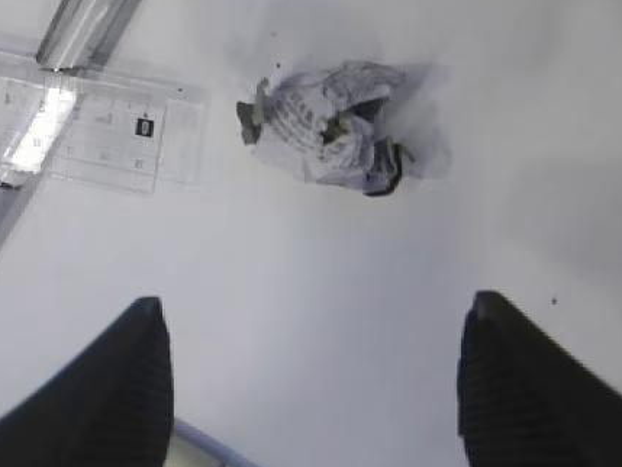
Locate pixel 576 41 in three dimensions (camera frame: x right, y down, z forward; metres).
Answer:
(0.075, -0.054, 0.196)

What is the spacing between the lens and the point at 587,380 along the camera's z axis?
0.297ft

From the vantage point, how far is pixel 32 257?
22.9 centimetres

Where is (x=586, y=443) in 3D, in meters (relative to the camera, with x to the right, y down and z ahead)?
(0.029, 0.022, 0.077)

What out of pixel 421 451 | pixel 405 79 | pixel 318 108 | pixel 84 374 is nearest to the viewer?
pixel 84 374

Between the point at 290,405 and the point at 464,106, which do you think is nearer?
the point at 464,106

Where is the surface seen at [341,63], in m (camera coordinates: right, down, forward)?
(0.009, -0.050, 0.204)

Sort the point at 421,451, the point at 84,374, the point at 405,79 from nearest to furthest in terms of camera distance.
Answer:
the point at 84,374, the point at 405,79, the point at 421,451

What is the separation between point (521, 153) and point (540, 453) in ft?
0.434

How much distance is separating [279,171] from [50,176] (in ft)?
0.231

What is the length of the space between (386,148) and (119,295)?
99 mm

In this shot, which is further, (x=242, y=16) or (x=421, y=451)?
(x=421, y=451)

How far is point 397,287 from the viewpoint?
0.219 m

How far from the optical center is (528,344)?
0.323ft

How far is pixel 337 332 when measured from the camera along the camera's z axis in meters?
0.225

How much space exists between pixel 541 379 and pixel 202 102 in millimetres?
147

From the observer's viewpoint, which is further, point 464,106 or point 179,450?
point 179,450

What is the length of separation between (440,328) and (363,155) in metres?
0.064

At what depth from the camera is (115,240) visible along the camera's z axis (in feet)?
0.737

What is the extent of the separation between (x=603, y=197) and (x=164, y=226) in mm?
132

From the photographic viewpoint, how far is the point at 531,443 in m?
0.090

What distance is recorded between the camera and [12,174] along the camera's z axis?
0.215m

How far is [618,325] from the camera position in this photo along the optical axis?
21.5 cm
